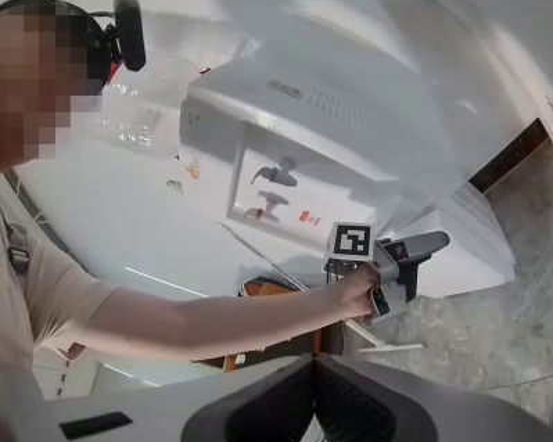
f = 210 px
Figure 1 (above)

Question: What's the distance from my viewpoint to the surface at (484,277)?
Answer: ~396 mm.

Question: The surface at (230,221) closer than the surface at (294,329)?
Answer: No.

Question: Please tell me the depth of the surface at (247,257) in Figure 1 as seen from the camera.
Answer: ~1198 mm.

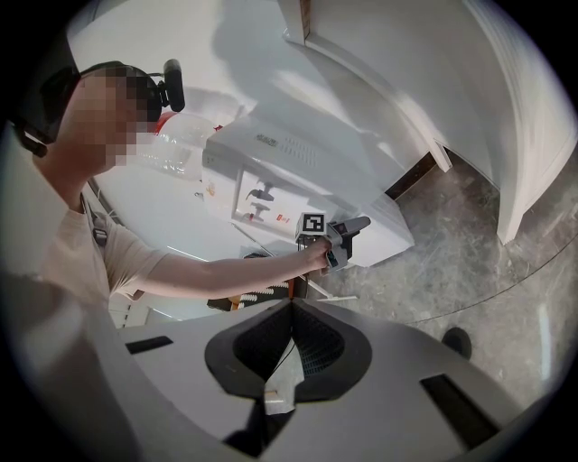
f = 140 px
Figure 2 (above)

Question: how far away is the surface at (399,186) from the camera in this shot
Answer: ~592 mm.

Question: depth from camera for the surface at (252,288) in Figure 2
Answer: ~276 mm.

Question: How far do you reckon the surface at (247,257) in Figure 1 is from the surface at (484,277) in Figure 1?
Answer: ~1096 mm.

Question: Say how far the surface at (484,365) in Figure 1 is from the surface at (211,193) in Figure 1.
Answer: ~820 mm.

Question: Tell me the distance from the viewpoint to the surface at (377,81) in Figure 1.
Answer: ~446 mm.

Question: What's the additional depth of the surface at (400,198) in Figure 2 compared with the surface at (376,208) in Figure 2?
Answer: ~187 mm.

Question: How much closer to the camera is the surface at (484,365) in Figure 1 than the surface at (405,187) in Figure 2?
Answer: 277 mm.

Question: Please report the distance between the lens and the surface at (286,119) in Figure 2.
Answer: ~433 mm.

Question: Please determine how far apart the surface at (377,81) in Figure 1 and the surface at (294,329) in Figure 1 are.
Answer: ~580 mm.

